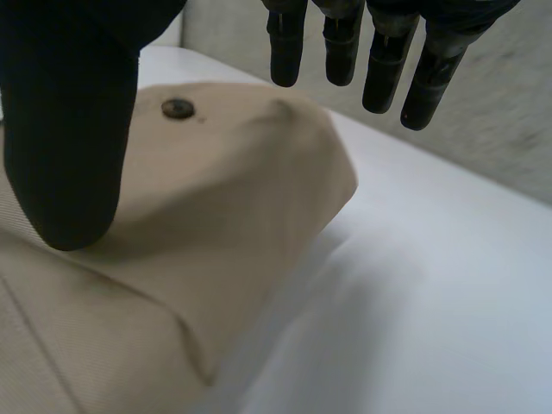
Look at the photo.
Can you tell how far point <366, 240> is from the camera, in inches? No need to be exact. 12 in
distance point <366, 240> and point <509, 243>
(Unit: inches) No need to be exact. 7 in
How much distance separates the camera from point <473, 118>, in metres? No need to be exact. 0.51 m
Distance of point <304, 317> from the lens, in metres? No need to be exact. 0.23 m
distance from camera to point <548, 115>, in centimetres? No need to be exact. 45 cm
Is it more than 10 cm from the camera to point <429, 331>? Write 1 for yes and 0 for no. 1
